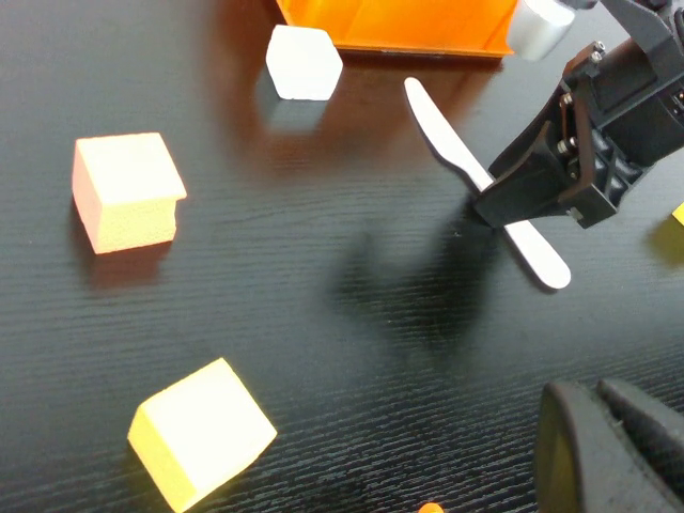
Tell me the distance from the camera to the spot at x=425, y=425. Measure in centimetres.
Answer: 31.0 cm
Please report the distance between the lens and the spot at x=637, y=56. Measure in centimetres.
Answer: 30.6 cm
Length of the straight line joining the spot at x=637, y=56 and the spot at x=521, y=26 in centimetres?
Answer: 6.1 cm
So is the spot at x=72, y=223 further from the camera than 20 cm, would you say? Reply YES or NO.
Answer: YES
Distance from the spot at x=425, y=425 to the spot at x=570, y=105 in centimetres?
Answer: 18.7 cm
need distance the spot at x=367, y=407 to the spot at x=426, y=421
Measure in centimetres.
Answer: 3.1 cm
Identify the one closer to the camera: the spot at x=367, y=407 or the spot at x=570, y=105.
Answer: the spot at x=367, y=407
